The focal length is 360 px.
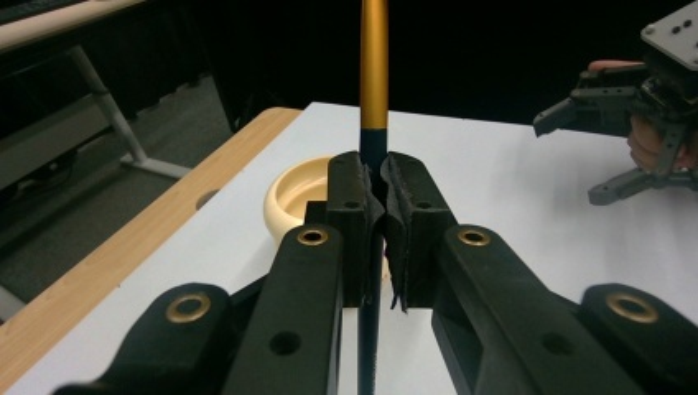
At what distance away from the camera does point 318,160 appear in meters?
0.315

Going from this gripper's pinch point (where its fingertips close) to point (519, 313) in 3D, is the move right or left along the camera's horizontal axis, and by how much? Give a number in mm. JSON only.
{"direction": "right", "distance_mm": 22}

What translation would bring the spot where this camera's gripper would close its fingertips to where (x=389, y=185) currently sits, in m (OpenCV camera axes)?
(0.007, 0.001, -0.004)

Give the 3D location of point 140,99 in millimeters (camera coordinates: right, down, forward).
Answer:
(-1281, -606, 2183)

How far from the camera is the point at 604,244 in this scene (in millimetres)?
331

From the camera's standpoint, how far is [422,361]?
0.270 meters

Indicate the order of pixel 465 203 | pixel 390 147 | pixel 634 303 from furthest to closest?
pixel 390 147 → pixel 465 203 → pixel 634 303

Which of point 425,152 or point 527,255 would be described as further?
point 425,152

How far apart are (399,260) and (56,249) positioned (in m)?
1.721

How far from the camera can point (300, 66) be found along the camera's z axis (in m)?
1.294

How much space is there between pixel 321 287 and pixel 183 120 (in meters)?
2.283

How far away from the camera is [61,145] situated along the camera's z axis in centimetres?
142.0

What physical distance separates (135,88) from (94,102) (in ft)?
2.422

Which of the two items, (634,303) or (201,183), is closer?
(634,303)

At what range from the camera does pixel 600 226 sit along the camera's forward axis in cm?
34.8

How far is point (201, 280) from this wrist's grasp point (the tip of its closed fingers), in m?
0.298

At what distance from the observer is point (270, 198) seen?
278 millimetres

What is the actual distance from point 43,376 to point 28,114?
159.7 cm

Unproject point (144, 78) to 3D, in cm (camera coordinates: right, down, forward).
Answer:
(-126.0, -73.7, 218.0)

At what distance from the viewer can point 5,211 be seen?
5.209ft

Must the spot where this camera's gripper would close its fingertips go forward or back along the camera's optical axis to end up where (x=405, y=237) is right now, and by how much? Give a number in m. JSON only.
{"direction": "back", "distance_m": 0.023}

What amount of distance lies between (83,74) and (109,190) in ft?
1.657

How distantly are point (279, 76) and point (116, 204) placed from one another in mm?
900

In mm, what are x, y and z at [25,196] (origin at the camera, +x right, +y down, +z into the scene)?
(-1516, -6, 1661)

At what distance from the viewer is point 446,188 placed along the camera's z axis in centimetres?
41.5

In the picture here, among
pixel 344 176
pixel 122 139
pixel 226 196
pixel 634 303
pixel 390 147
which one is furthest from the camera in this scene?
pixel 122 139

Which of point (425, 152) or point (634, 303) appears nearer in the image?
point (634, 303)
